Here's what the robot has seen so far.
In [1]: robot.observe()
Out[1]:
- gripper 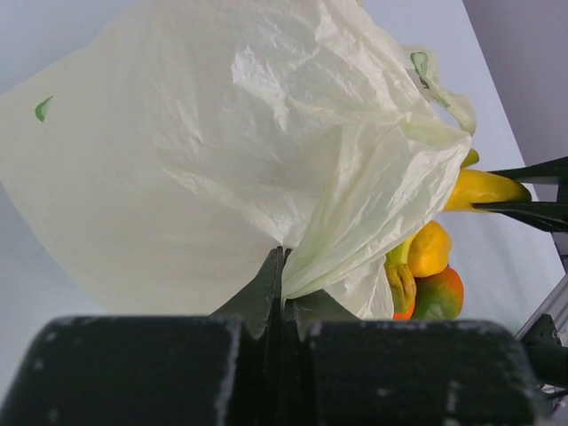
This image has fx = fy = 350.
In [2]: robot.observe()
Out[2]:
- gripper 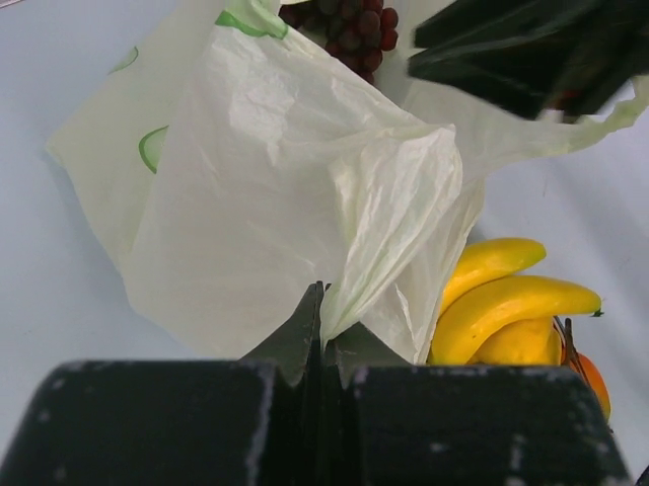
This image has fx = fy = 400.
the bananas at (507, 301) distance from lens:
311 millimetres.
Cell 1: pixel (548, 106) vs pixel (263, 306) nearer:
Pixel (263, 306).
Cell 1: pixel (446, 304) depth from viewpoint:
412 millimetres.
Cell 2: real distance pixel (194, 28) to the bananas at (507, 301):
350 millimetres.
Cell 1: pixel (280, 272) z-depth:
116 millimetres.
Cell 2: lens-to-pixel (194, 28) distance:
342 millimetres.
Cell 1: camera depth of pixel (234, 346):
37 millimetres.
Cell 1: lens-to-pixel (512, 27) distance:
665 millimetres.
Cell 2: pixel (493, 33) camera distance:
192 millimetres.
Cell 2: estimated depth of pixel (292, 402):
46 millimetres.
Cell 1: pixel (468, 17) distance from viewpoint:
664 millimetres.
